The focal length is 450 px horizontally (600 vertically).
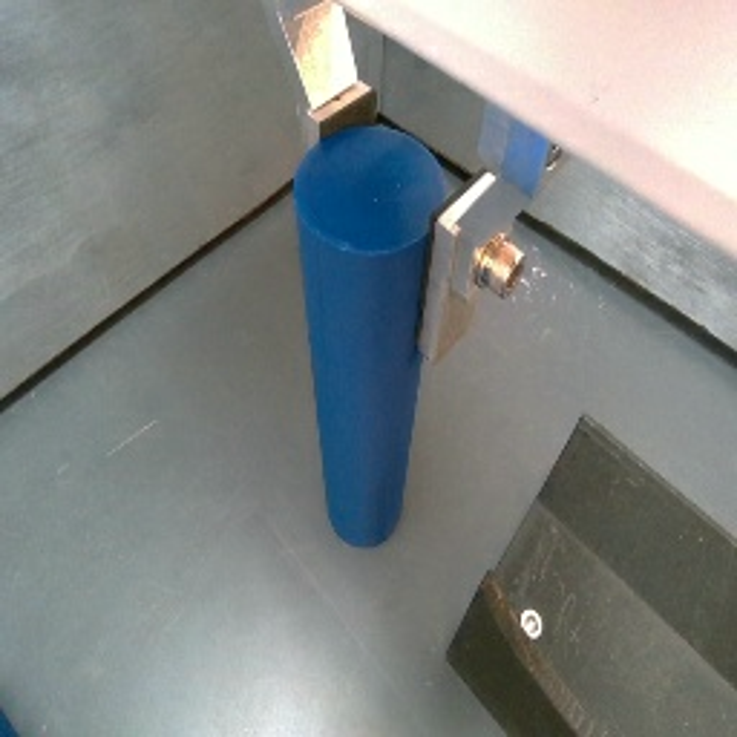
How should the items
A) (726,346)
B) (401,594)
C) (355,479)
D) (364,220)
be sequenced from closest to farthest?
(364,220), (355,479), (401,594), (726,346)

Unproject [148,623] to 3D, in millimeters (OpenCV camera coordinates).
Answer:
(-100, 89, 211)

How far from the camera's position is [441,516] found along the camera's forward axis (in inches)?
9.26

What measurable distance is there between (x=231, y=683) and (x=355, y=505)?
81 mm

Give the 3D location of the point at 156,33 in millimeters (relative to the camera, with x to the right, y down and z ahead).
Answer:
(-135, -169, 298)

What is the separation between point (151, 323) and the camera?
0.974 feet

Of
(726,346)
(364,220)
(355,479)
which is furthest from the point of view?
(726,346)

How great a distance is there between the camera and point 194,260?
0.324m

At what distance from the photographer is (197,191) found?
1.043ft

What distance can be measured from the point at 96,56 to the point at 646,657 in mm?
389

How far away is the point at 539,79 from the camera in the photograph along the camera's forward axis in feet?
0.217

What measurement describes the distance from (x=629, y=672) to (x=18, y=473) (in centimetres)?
31.5

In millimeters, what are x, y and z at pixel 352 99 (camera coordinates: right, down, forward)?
(-2, -64, 141)

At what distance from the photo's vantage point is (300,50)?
0.423 feet

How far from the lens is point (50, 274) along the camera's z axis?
0.272m

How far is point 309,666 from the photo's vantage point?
20.2 centimetres

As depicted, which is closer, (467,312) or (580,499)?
(467,312)

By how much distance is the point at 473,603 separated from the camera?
154 mm

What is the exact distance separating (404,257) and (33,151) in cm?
26.3

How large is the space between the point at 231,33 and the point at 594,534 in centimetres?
33.7

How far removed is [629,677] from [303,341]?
21.4 centimetres

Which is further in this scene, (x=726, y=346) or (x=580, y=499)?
(x=726, y=346)

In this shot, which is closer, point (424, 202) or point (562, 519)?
point (424, 202)
